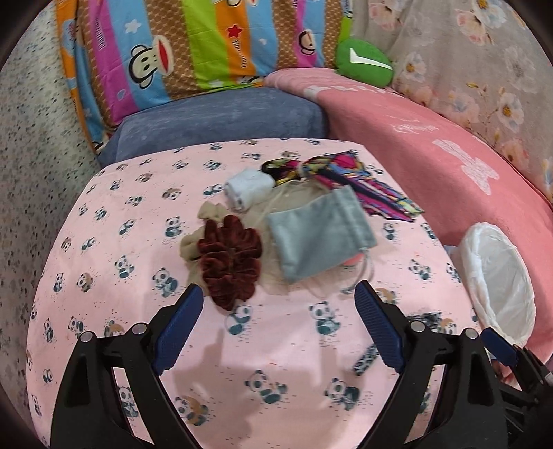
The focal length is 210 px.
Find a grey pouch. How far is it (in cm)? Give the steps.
Location: (321, 234)
Endpoints: (277, 250), (366, 216)
Span in the image = sqrt((366 - 277)^2 + (250 - 216)^2) = 95 px
Physical span ≈ 9.3 cm
Depth = focal length * physical span / span in the image = 210 * 9.3 / 95 = 20.6 cm
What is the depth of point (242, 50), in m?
0.68
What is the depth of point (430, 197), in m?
0.42
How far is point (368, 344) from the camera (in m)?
0.17
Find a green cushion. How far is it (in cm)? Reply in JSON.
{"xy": [359, 61], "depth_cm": 86.4}
